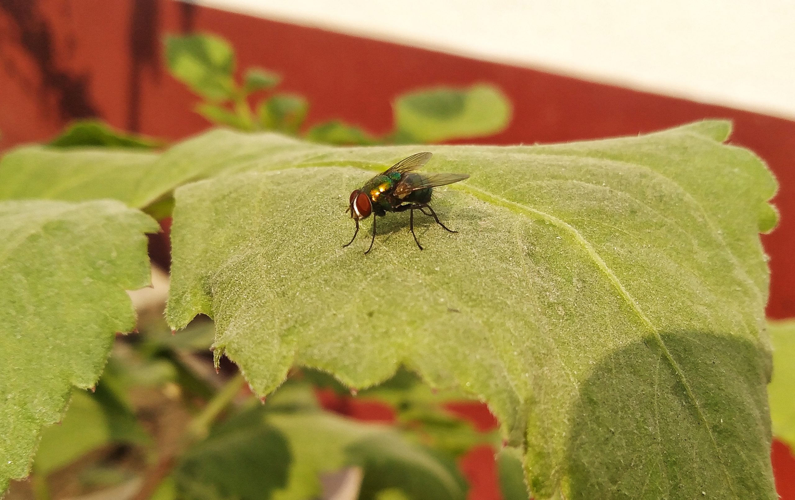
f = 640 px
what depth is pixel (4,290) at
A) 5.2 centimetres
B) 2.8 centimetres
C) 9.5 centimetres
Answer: A) 5.2 centimetres
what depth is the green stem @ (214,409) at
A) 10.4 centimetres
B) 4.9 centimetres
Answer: A) 10.4 centimetres
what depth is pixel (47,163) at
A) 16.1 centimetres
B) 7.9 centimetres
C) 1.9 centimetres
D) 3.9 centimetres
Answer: B) 7.9 centimetres
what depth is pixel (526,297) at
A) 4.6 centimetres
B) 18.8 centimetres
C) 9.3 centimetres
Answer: A) 4.6 centimetres
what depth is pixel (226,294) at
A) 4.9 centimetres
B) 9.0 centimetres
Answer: A) 4.9 centimetres
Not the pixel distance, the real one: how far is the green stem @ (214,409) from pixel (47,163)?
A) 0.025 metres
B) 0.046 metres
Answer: B) 0.046 metres
